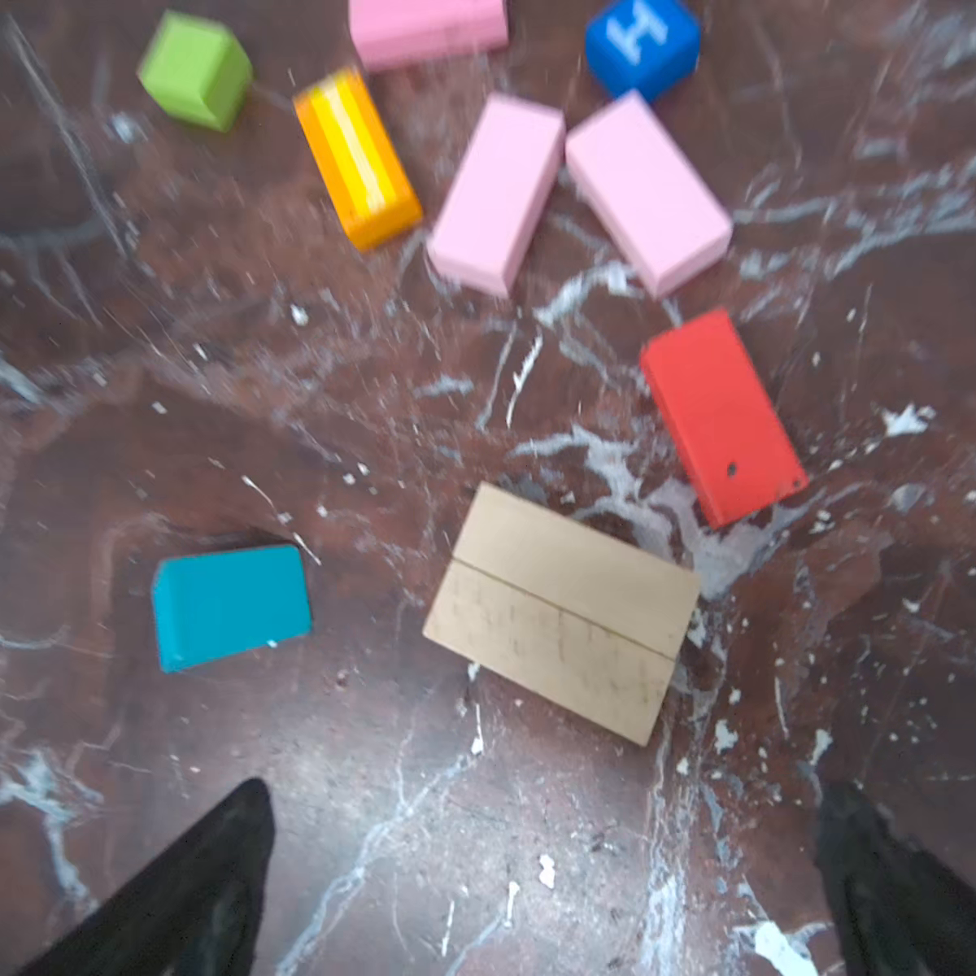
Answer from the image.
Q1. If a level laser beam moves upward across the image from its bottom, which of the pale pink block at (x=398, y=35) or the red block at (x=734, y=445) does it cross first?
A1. the red block

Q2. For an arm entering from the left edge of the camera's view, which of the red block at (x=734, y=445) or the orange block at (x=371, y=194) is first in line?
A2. the orange block

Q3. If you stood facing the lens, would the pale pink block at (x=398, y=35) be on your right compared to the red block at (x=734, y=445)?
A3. yes

